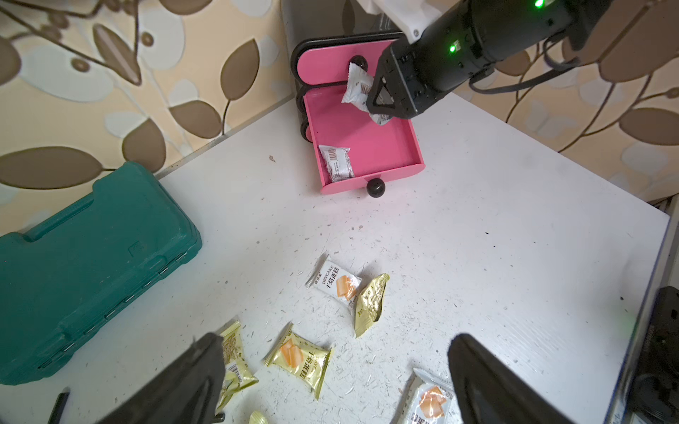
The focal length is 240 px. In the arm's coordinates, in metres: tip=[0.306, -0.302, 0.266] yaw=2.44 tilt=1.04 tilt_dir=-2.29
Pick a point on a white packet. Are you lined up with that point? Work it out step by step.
White packet: at (336, 281)
Spot straight below the gripper: (334, 364)
Gap right in the image ≈ 0.002 m
Gap up in the image ≈ 0.093 m
Image right, in the arm's axes = (cos(yaw), sin(yaw)) = (cos(2.44), sin(2.44)) = (-0.764, 0.645)
Image up, in the arm's axes = (-sin(yaw), cos(yaw)) = (-0.645, -0.764)
Move = gap right × image right + gap up × image up = 0.002 × (-0.764, 0.645) + 0.093 × (-0.645, -0.764) = (-0.062, -0.070) m
Goal = tip + move = (0.306, -0.302) + (-0.062, -0.070) = (0.244, -0.372) m
Distance to move = √((-0.062)² + (-0.070)²) = 0.094 m
Lined up (within 0.02 m)? 0.094 ≥ 0.02, so no
